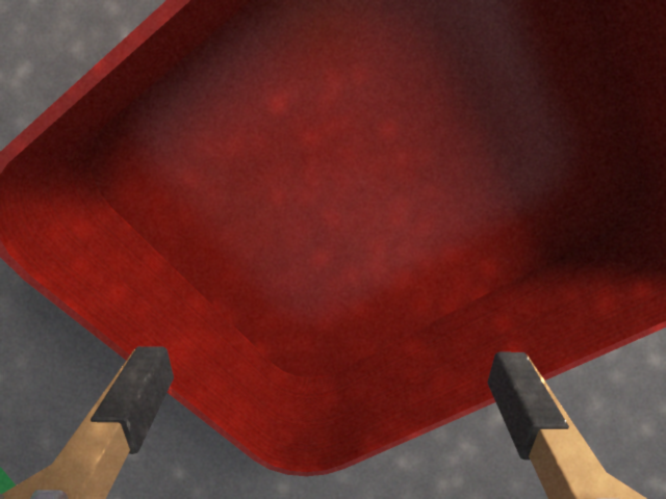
In this image, the depth of the bin located at [353, 206] is roughly 21.7 cm.
Point [314, 425] has a depth from the camera of 24.3 cm.
A straight line from the bin located at [353, 206] to point [314, 425] would be 13.6 cm long.
